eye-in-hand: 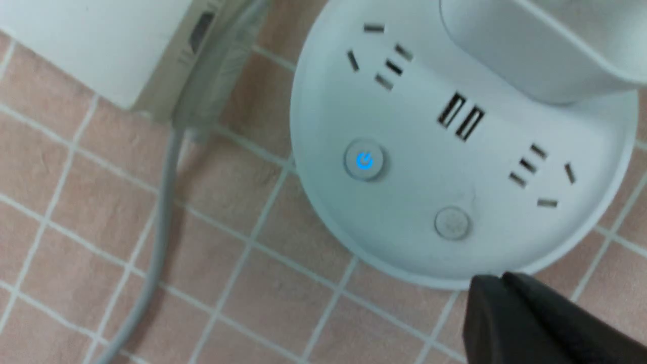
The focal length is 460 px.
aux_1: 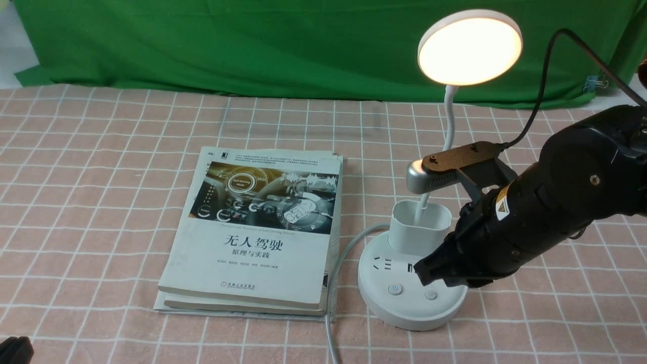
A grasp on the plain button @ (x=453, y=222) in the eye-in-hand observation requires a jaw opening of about 1.4 cm.
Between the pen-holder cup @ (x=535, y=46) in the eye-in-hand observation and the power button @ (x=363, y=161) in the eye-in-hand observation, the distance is 7.2 cm.
